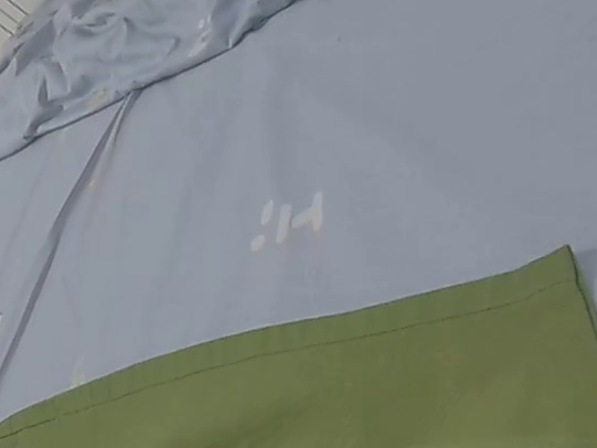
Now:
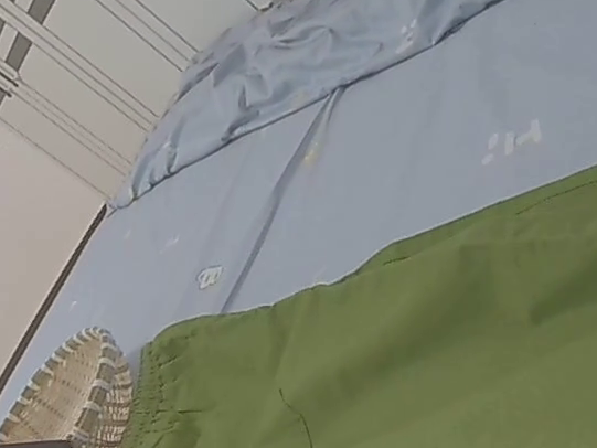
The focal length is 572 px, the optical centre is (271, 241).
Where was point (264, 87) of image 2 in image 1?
[63, 80]
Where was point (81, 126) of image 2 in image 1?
out of view
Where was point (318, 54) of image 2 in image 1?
[113, 47]
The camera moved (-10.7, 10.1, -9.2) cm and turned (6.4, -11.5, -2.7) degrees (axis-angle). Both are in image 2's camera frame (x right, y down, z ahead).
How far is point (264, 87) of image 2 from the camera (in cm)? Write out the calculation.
Same point in image 1: (63, 80)
Lens distortion: too large to triangulate
Estimated depth: about 89.3 cm
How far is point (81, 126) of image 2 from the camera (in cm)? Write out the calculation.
Same point in image 1: out of view, so can't triangulate
Estimated depth: about 222.0 cm
